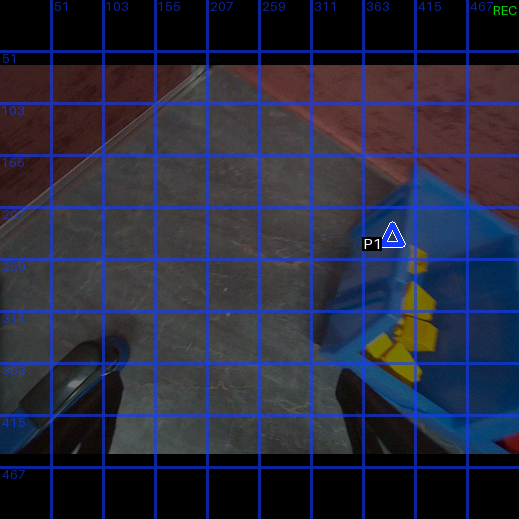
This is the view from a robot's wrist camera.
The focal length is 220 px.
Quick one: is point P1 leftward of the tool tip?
No.
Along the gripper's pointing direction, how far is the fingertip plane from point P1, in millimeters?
176
